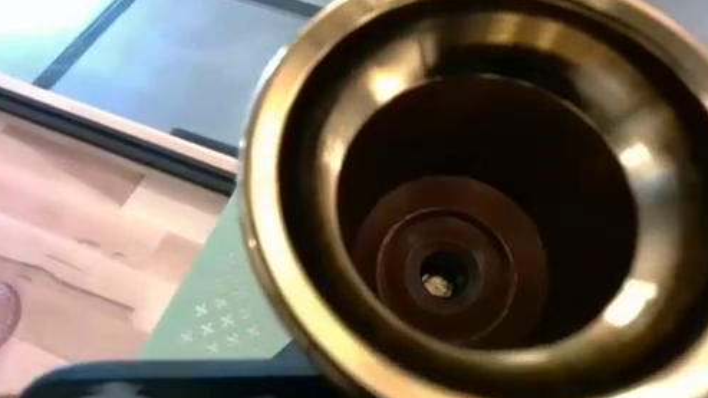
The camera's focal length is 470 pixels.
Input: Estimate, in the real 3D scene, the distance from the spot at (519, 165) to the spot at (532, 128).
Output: About 0.9 cm apart.
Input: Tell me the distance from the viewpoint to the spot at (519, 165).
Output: It's about 9.0 cm away.
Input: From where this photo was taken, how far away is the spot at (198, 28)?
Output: The depth is 174.2 cm.
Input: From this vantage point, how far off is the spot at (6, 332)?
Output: I'd say 40.6 cm.
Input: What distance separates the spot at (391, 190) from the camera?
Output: 9.5 cm, roughly.
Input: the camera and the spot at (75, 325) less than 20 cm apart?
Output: No
